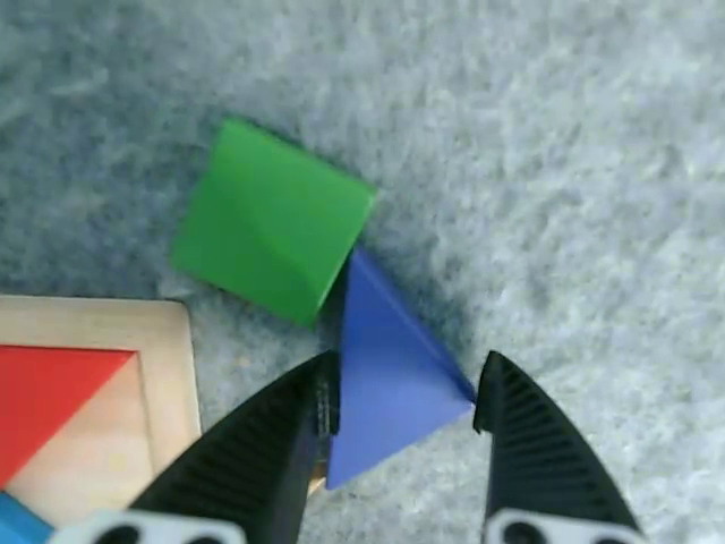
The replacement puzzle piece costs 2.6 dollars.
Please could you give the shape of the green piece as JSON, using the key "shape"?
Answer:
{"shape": "square"}
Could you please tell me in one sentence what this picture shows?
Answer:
A black two-fingered gripper is positioned around a blue triangular piece, next to a green square piece and a wooden tray holding coloured pieces.
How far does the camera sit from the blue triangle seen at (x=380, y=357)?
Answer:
about 11.5 cm
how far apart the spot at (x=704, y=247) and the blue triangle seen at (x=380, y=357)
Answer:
about 7.8 cm
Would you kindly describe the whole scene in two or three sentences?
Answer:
A gripper with two black fingers reaches in from the bottom of the view, with a blue triangular piece between its fingertips. A green square piece lies just above it on a mottled grey surface. At the lower left, part of a light wooden tray can be seen with a red piece and a blue piece inside.
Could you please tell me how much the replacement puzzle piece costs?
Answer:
The replacement puzzle piece costs 2.6 dollars.
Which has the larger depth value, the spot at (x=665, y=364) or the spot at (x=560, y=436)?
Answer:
the spot at (x=665, y=364)
